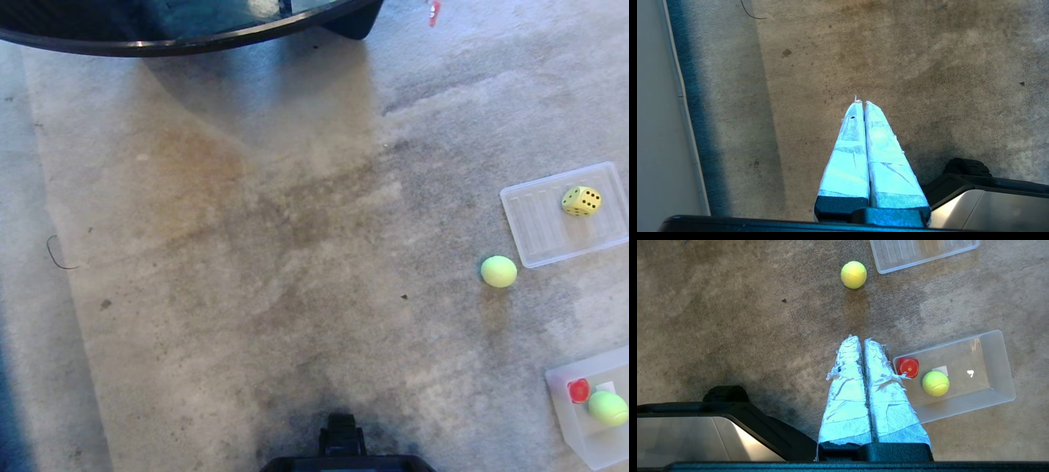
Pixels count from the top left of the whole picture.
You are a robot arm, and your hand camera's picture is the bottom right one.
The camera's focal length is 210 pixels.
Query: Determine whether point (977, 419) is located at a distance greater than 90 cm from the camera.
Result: no
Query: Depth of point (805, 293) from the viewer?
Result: From where the picture was taken, point (805, 293) is about 57.1 cm away.
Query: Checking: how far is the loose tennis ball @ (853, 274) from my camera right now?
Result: The loose tennis ball @ (853, 274) lies at roughly 50.2 cm from the camera.
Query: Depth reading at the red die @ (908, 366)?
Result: From where the picture was taken, the red die @ (908, 366) is about 51.9 cm away.
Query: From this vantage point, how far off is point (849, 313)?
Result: The photo places point (849, 313) at a depth of 57.1 cm.
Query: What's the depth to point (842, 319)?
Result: The distance between the lens and point (842, 319) is 57.3 cm.
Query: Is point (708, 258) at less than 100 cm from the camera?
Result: yes
